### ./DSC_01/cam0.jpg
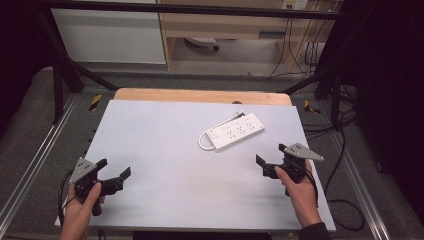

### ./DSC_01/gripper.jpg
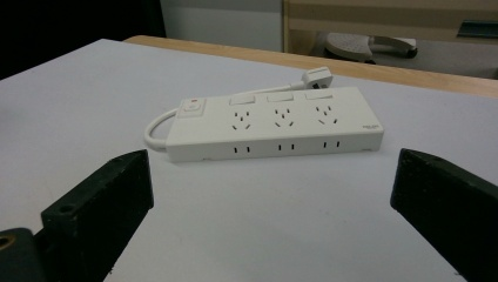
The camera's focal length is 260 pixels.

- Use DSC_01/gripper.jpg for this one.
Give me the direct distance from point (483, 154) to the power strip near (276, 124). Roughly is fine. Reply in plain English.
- The segment joining point (483, 154) and the power strip near (276, 124) has a length of 20 cm.
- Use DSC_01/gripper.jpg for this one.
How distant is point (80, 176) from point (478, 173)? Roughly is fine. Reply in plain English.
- Taking depth into account, point (478, 173) and point (80, 176) are 38 cm apart.
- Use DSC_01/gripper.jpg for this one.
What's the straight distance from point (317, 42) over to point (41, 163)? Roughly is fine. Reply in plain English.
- The actual distance between point (317, 42) and point (41, 163) is close to 209 cm.
